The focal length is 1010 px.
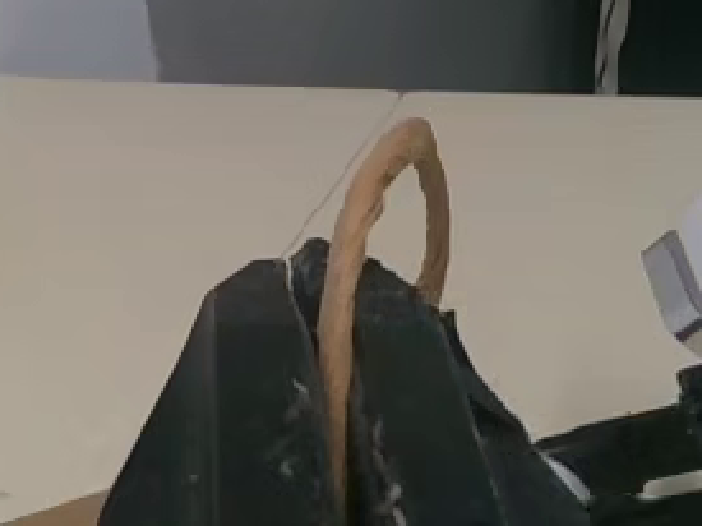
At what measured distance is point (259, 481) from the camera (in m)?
0.06

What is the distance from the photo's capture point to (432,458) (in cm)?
6.5

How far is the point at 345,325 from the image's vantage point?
0.246 ft

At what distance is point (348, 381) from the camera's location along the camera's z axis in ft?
0.23

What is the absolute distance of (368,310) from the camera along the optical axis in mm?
78

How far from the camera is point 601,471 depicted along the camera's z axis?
304 mm

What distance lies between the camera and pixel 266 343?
0.242 ft

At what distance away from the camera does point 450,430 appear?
6.7 centimetres

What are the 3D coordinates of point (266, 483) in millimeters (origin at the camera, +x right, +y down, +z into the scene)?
(-5, 13, 62)

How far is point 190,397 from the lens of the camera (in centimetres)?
7.0
